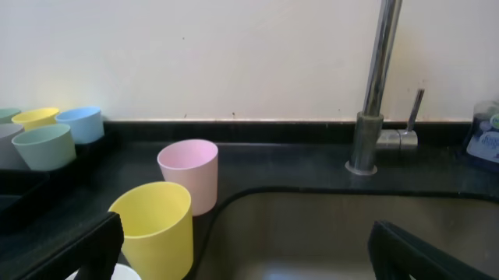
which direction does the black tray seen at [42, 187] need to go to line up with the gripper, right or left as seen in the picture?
Right.
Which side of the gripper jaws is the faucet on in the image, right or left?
Right.
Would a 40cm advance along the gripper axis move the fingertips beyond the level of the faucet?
Yes.
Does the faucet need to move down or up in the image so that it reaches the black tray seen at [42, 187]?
Down.
